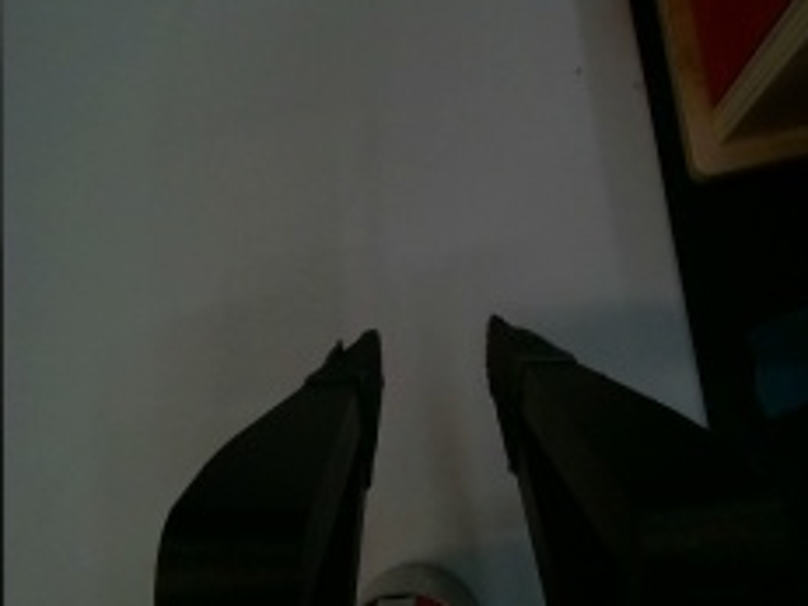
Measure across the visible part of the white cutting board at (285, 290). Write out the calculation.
Actual span ≈ 26.2 cm
Edge pixels: (8, 290), (676, 290)
Apparent span = 676 − 8 = 668 px
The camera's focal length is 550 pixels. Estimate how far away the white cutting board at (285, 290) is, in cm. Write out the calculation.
Depth = focal length × actual span / apparent span = 550 × 26.2 / 668 = 21.6 cm
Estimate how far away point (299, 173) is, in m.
0.215
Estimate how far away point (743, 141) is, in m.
0.188
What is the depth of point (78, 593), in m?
0.205
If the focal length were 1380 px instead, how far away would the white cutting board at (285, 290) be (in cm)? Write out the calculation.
Depth = focal length × actual span / apparent span = 1380 × 26.2 / 668 = 54.1 cm
